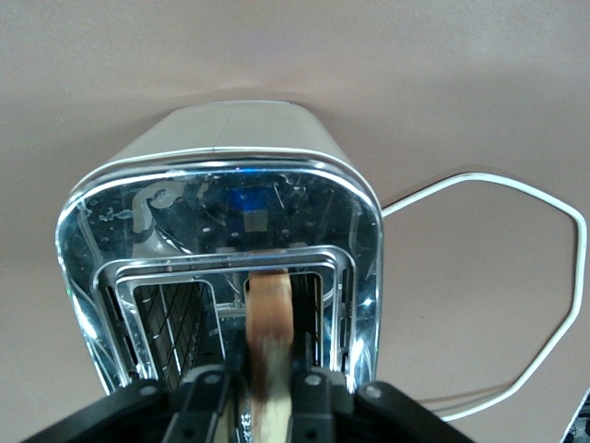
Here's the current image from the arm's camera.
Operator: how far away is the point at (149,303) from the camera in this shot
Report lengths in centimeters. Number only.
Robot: 17.6
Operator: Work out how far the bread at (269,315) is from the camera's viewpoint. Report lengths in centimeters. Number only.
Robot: 14.5
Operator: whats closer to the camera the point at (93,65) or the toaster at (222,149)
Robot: toaster at (222,149)
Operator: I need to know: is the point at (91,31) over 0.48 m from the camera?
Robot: no
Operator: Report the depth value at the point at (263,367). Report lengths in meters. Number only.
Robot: 0.139
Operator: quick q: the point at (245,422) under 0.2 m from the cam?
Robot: yes
